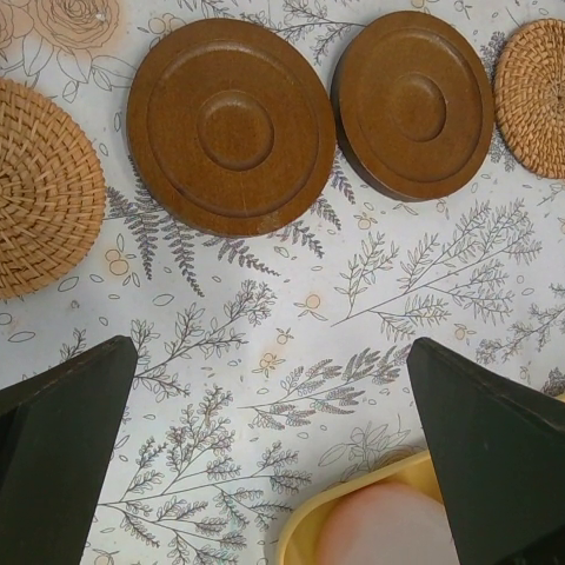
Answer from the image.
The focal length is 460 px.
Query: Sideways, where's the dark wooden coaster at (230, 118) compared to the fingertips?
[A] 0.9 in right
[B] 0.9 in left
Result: [B]
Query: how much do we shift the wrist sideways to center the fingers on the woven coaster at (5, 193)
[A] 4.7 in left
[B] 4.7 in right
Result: [A]
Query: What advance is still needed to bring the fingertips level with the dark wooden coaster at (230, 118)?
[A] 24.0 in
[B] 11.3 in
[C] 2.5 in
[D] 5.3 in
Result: [D]
